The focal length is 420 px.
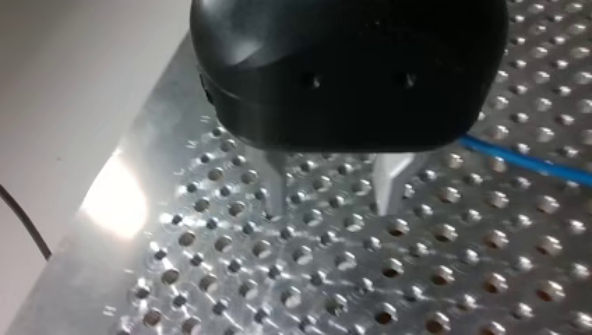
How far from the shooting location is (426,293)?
173mm

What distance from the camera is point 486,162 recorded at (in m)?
0.20

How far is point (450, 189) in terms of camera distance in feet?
0.65

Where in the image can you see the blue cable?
[531,161]

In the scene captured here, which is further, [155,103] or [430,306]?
[155,103]

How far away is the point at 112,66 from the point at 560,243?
301 millimetres

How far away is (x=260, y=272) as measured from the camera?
193 mm

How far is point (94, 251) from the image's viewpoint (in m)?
0.22

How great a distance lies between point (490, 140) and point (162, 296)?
0.569ft

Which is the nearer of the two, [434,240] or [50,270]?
[434,240]

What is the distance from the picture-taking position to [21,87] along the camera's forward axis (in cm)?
32.1

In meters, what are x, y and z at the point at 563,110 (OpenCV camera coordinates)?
(0.130, -0.033, 0.210)

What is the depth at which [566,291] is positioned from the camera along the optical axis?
164 millimetres

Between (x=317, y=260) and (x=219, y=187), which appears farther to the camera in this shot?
(x=219, y=187)

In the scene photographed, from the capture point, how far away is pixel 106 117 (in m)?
0.28

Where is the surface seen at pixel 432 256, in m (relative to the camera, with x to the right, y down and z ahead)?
(0.057, 0.034, 0.182)

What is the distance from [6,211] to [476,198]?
0.26 meters

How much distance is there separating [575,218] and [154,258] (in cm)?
19.1
